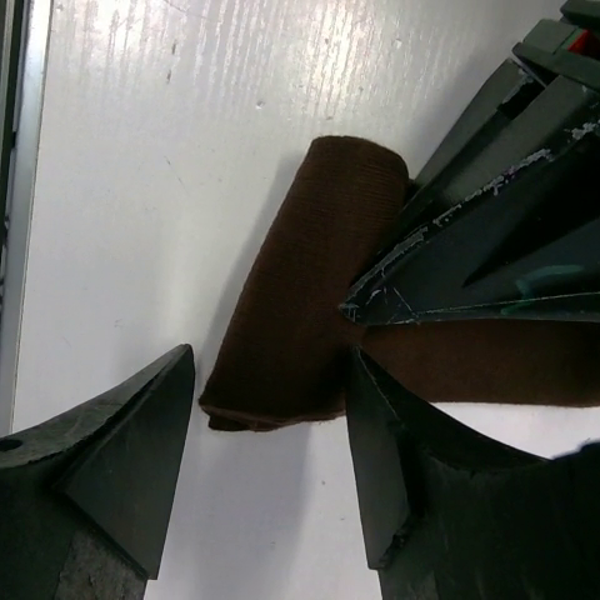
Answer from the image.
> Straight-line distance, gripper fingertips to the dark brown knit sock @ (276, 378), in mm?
7 millimeters.
